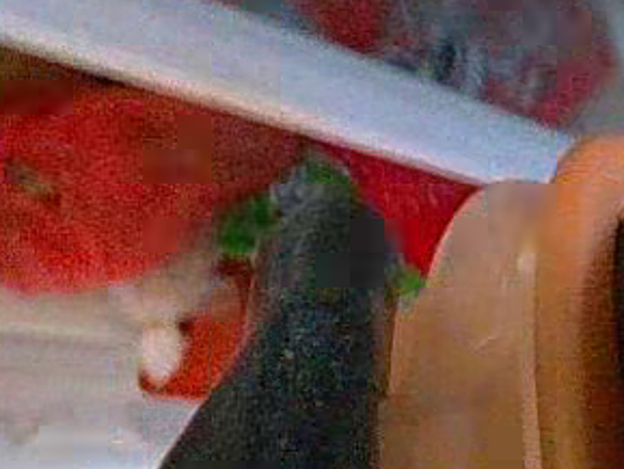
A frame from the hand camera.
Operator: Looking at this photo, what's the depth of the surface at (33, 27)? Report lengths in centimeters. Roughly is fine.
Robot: From where the picture was taken, the surface at (33, 27) is about 24 cm away.
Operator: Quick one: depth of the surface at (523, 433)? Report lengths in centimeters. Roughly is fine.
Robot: The surface at (523, 433) has a depth from the camera of 7 cm.
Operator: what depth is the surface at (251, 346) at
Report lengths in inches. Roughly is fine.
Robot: Looking through the camera, the surface at (251, 346) is about 3 in away.
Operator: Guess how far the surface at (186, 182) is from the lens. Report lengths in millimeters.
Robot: From the lens, the surface at (186, 182) is about 377 mm away.
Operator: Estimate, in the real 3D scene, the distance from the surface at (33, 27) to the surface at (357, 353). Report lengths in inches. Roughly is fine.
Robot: distance from the surface at (33, 27) to the surface at (357, 353) is roughly 8 in
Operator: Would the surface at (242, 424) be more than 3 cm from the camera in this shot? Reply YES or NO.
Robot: YES
